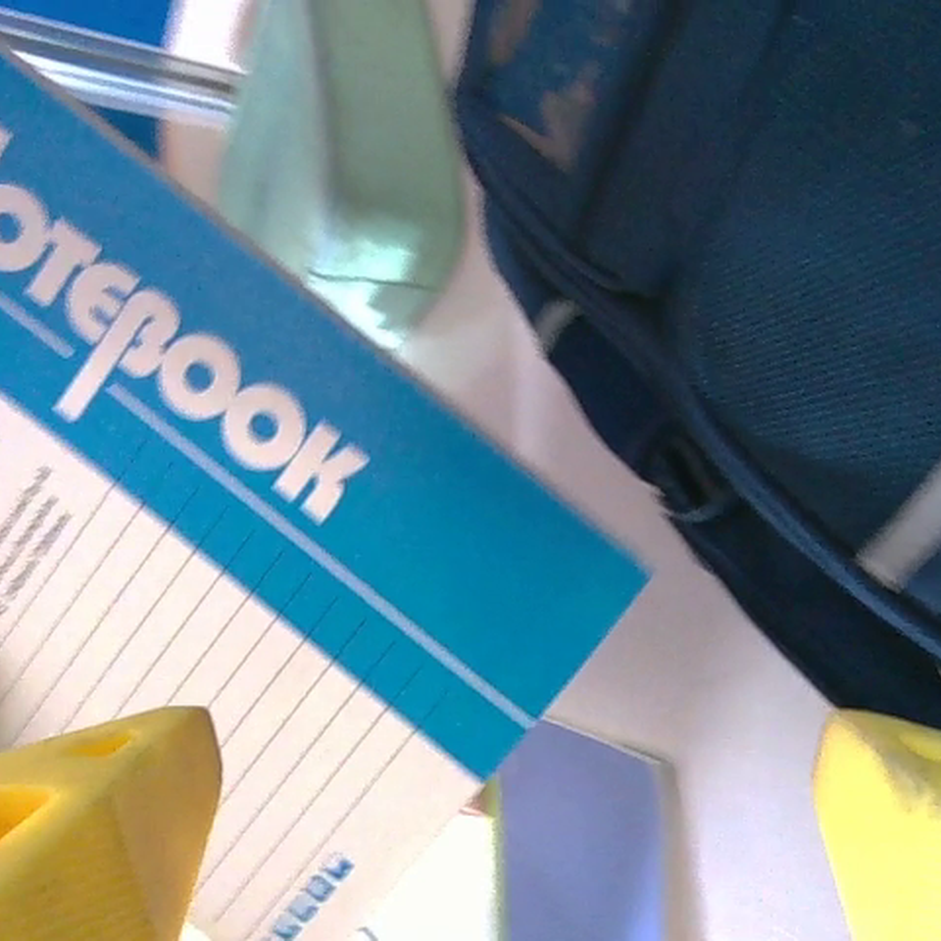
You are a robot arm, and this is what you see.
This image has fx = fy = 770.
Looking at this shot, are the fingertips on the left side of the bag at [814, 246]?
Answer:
Yes
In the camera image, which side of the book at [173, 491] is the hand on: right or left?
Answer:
right
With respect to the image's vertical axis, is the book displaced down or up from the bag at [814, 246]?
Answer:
down
